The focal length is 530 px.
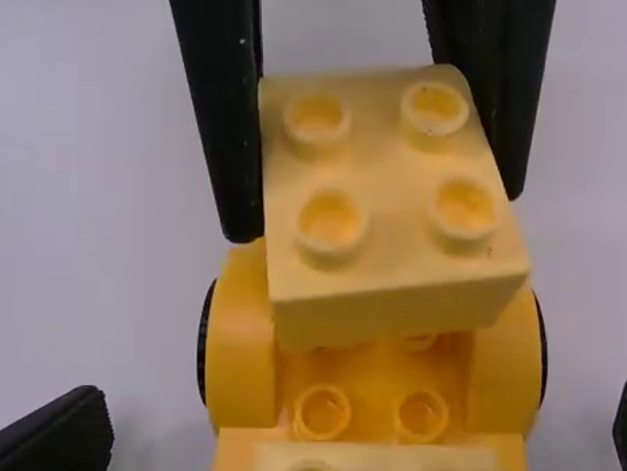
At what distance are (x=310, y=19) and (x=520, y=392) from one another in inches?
6.03

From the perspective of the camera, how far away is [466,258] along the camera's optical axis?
0.214ft

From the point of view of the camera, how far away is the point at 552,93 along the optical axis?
6.37 inches

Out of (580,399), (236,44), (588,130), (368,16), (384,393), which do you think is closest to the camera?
(236,44)

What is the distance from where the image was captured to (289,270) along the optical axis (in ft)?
0.21

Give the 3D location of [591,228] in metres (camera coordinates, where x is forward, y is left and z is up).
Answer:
(0.132, -0.073, 0.002)

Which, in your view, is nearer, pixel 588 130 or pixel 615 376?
pixel 615 376

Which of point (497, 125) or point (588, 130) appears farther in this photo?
point (588, 130)

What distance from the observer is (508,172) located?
2.95 inches

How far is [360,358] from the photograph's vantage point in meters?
0.09

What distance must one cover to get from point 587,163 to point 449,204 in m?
0.10

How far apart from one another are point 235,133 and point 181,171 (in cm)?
8.8

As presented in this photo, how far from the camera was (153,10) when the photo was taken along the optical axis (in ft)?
0.65

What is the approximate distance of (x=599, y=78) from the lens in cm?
16.5

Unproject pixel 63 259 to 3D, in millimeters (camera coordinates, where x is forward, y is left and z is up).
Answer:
(137, 62, -6)

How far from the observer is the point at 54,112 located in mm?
168

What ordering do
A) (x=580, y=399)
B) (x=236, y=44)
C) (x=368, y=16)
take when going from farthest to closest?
1. (x=368, y=16)
2. (x=580, y=399)
3. (x=236, y=44)

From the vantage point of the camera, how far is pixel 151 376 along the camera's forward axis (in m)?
0.12

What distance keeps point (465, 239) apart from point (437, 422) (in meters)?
0.04

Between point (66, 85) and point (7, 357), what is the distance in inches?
3.67

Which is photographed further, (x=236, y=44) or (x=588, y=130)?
(x=588, y=130)

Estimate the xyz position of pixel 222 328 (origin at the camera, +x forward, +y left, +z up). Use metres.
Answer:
(0.089, 0.015, -0.015)

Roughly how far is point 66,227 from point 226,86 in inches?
3.73
